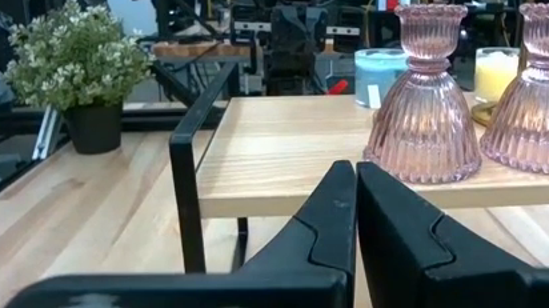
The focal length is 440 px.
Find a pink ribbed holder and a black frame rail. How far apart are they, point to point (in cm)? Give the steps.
Pink ribbed holder: pixel (423, 142), depth ≈ 23.3 cm
Black frame rail: pixel (188, 218), depth ≈ 21.6 cm
Offset across the image ≈ 12.6 cm
Depth offset = 23.3 − 21.6 = 1.7 cm
Straight-line distance = √(offset across the image² + depth offset²) = √(12.6² + 1.7²) = 12.7 cm
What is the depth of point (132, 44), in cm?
61.6
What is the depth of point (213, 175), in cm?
24.3
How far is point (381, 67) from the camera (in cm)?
36.6
